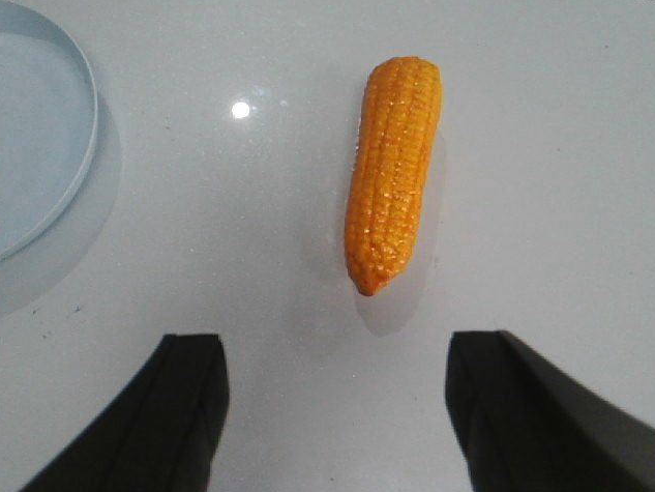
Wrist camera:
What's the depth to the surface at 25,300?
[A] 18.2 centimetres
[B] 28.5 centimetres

B

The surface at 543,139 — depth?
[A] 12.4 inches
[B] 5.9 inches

A

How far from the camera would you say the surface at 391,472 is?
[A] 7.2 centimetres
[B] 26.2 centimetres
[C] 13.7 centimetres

B

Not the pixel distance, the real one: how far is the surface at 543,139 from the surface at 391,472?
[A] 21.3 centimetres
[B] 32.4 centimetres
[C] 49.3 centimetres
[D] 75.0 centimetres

A

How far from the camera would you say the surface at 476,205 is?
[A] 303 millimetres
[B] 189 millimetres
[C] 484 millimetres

A

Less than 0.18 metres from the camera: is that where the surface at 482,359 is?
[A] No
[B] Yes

B

